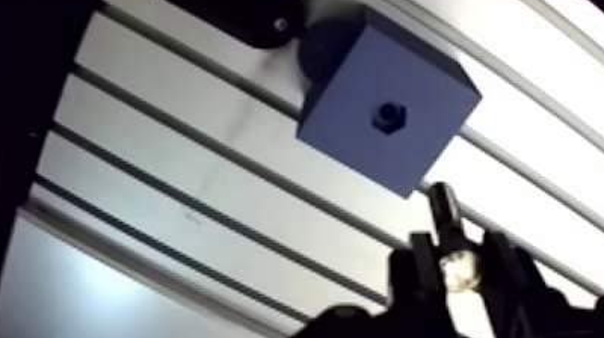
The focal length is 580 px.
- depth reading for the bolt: 18.6 cm
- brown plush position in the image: not in view
